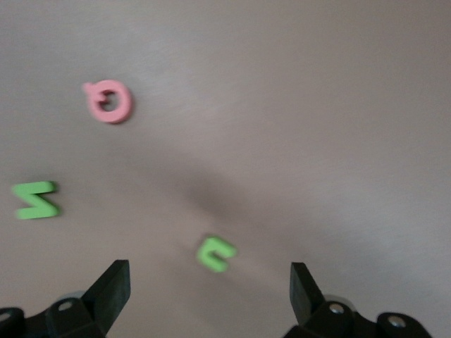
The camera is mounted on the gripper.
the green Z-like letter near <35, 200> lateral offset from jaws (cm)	left 15
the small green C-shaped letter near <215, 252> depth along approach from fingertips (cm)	6
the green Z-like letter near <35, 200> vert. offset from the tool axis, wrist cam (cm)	up 3
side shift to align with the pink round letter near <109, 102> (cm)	left 9
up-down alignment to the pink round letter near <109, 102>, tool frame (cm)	up 11
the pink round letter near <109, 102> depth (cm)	22
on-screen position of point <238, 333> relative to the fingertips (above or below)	below
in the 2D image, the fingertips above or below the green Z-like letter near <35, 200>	below
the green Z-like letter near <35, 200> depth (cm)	22
